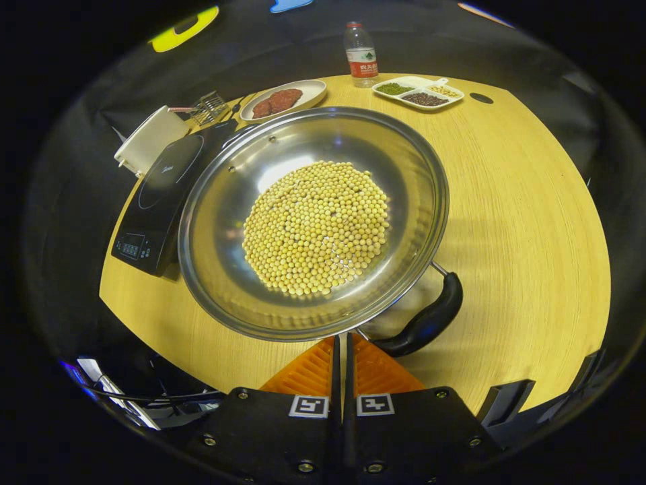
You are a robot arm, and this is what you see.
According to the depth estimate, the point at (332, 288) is 19.0 cm from the camera.
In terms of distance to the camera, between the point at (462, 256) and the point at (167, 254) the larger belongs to the point at (167, 254).
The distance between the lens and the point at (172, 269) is 28.8 cm.
